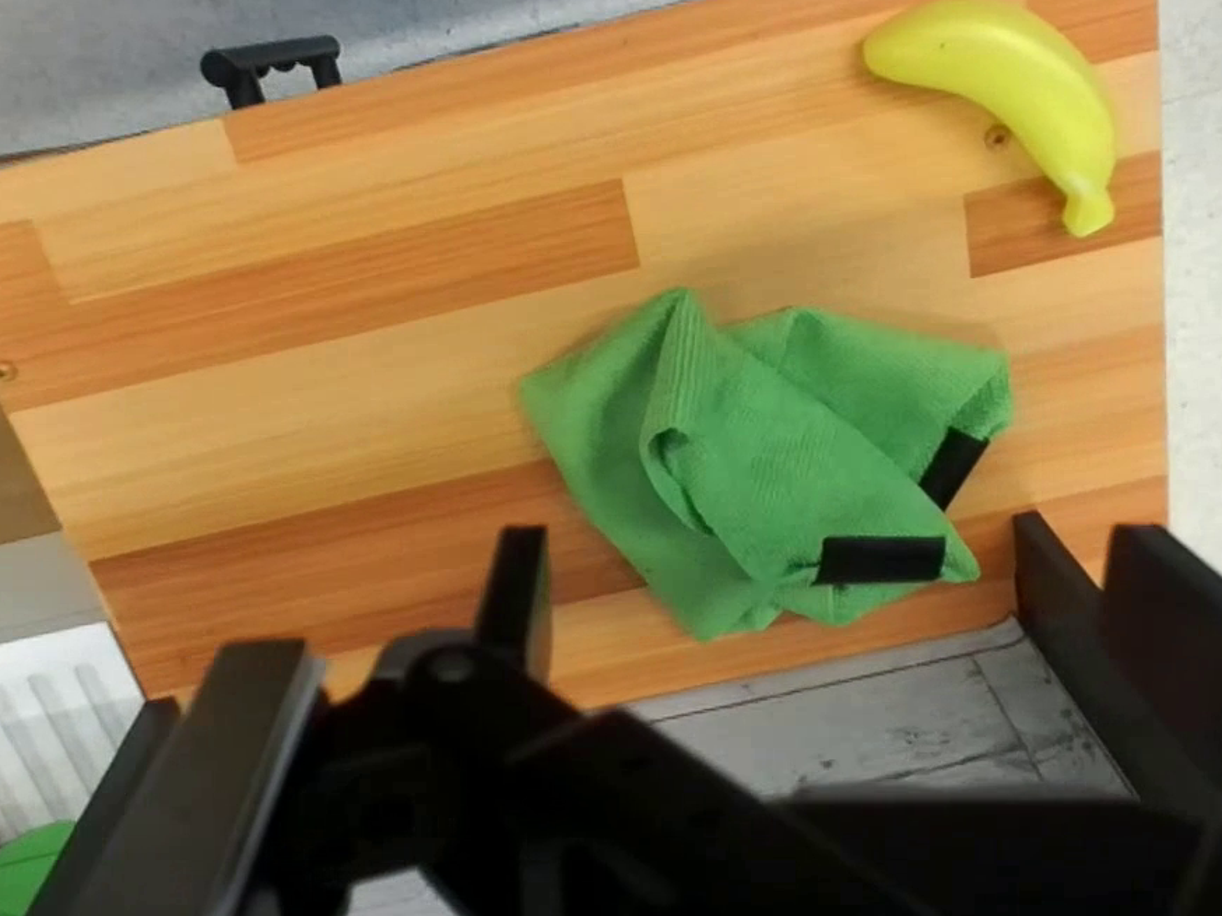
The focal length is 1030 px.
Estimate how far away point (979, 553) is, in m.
0.40
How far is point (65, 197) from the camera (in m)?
0.33
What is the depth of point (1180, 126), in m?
0.86
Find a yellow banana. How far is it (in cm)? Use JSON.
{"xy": [969, 45], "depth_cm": 30.0}
